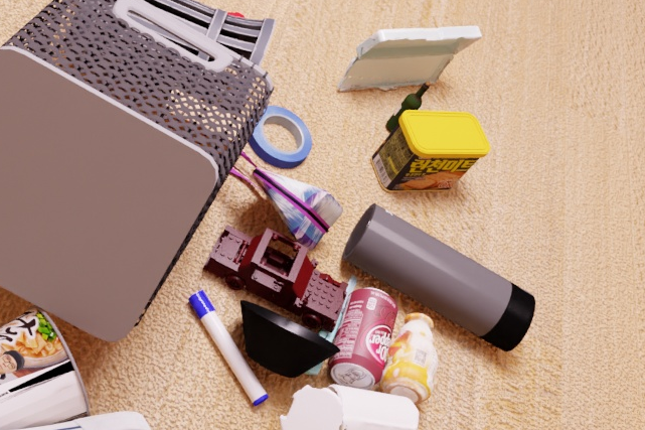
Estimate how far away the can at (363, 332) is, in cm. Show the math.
Edge pixels: (375, 288), (351, 386)
Physical span across the view ≈ 11.9 cm
Span in the image = √((375 − 351)² + (386 − 288)²) = 101 px
Focal length ≈ 920 px
Depth = focal length × physical span / span in the image = 920 × 11.9 / 101 = 108.4 cm
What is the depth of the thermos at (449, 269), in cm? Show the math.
Edge pixels: (353, 229), (528, 328)
Physical span across the view ≈ 25.6 cm
Span in the image = √((528 − 353)² + (328 − 229)²) = 201 px
Depth = focal length × physical span / span in the image = 920 × 25.6 / 201 = 117.2 cm
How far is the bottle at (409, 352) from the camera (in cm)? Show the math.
Edge pixels: (426, 314), (403, 396)
Physical span across the view ≈ 10.1 cm
Span in the image = √((426 − 403)² + (396 − 314)²) = 85 px
Depth = focal length × physical span / span in the image = 920 × 10.1 / 85 = 109.3 cm
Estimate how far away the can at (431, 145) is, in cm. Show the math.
Edge pixels: (376, 150), (489, 150)
Physical span across the view ≈ 15.8 cm
Span in the image = 489 − 376 = 113 px
Depth = focal length × physical span / span in the image = 920 × 15.8 / 113 = 128.6 cm
